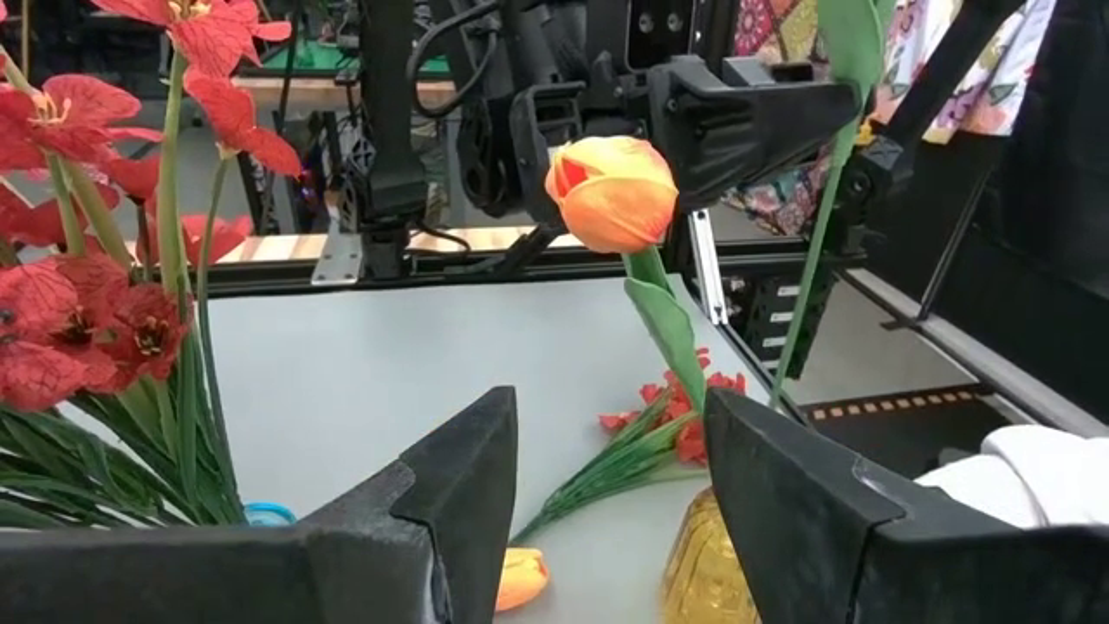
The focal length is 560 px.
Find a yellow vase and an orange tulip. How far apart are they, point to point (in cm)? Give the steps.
Yellow vase: at (706, 595), depth ≈ 32.0 cm
Orange tulip: at (610, 181), depth ≈ 15.3 cm
Difference across the image ≈ 20.8 cm
Depth difference = 32.0 − 15.3 = 16.7 cm
Distance = √(difference across the image² + depth difference²) = √(20.8² + 16.7²) = 26.7 cm
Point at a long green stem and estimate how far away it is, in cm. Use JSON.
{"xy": [170, 253], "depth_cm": 14.5}
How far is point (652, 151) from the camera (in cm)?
16.5
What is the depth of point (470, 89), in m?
0.373
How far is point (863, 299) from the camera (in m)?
2.522
